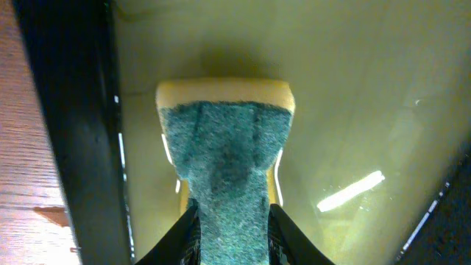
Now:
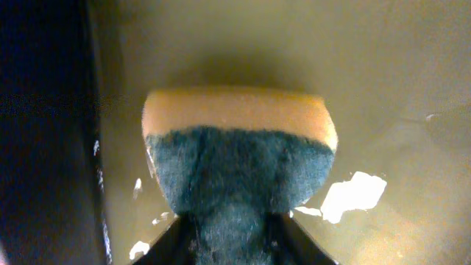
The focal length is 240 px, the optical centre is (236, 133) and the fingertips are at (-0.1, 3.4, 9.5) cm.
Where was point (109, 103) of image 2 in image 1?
[129, 95]
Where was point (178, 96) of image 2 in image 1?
[182, 84]
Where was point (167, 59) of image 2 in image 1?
[172, 53]
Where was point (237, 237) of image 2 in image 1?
[228, 186]
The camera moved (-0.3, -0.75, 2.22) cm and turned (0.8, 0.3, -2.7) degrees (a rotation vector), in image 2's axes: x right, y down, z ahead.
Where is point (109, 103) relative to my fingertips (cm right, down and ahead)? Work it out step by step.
Match in image 1: (129, 95)
Lens distortion: small
With the camera's turn undone = (129, 95) rotated by (-0.8, -0.3, 2.7) degrees = (130, 93)
Disparity in x = 130 - 109 = 21 px
Pixels from centre = 130 - 236 = -106 px
Depth = (focal length * move right - pixels from centre * move ahead) / disparity = (240 * (-0.3) - (-106) * 2.22) / 21 = (-72 - (-235.32)) / 21 = 163.32 / 21 = 7.8 cm
Right of the camera = (x - centre x) * depth / focal length = (109 - 236) * 7.8 / 240 = -4.1 cm
Down from the camera = (y - centre y) * depth / focal length = (103 - 133) * 7.8 / 240 = -1.0 cm
From the fingertips = (right, down, depth) - fingertips = (-4.1, -1.0, 7.8) - (-0.1, 3.4, 9.5) = (-4.0, -4.4, -1.7) cm
Between the fingers? no
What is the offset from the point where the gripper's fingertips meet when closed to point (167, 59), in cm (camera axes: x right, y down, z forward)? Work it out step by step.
Match in image 1: (172, 53)
Lens distortion: small
With the camera's turn undone = (172, 53) rotated by (-0.8, -0.3, 2.7) degrees = (175, 54)
Disparity in x = 175 - 167 = 8 px, too small to triangulate
Estimated depth ~ 7.5 cm
Right of the camera = (x - centre x) * depth / focal length = (167 - 236) * 7.5 / 240 = -2.2 cm
Down from the camera = (y - centre y) * depth / focal length = (59 - 133) * 7.5 / 240 = -2.3 cm
From the fingertips = (right, down, depth) - fingertips = (-2.2, -2.3, 7.5) - (-0.1, 3.4, 9.5) = (-2.1, -5.7, -2.0) cm
Between the fingers? no
